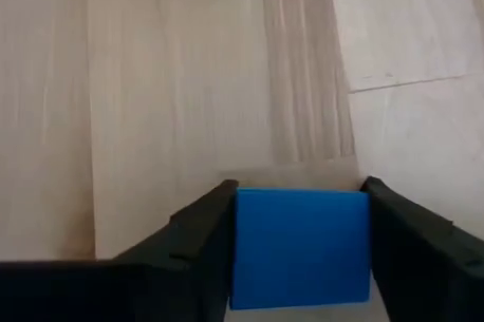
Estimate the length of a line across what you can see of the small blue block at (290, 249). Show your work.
Physical size: about 3.3 cm
Edges: (235, 248), (368, 252)
Size in pixels = sqrt((368 - 235)^2 + (252 - 248)^2) = 133 px
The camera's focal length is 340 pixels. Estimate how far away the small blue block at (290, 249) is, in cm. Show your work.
Distance from the camera = focal length * physical size / size in pixels = 340 * 3.3 / 133 = 8.4 cm
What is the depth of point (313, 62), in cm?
9.3
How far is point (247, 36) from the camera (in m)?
0.10
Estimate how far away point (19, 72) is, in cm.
10.5
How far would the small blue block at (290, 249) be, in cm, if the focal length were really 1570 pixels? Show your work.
Distance from the camera = focal length * physical size / size in pixels = 1570 * 3.3 / 133 = 39.0 cm
